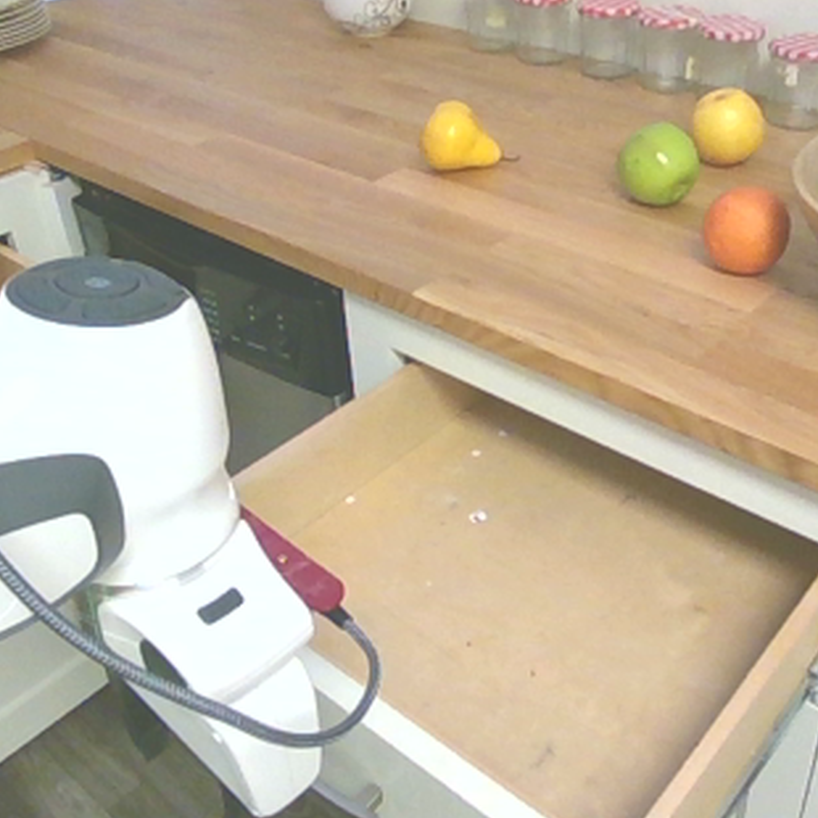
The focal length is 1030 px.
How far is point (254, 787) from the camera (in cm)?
46.8
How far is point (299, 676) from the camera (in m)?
0.476
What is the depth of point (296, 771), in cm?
48.3
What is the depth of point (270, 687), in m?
0.467
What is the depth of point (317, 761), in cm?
49.3
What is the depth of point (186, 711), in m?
0.503
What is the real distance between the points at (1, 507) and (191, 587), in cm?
11.4
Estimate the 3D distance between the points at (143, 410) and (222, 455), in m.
0.056
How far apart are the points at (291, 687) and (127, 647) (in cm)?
7.5
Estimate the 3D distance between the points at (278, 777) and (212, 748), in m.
0.042
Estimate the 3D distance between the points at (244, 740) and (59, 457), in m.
0.157
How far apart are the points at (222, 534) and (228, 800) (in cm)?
16.5
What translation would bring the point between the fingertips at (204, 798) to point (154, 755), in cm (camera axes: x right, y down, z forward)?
-3.4, -1.9, 1.3
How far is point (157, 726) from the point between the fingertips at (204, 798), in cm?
5.0
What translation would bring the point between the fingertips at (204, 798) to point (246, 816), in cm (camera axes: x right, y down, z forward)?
3.8, -1.5, -5.6
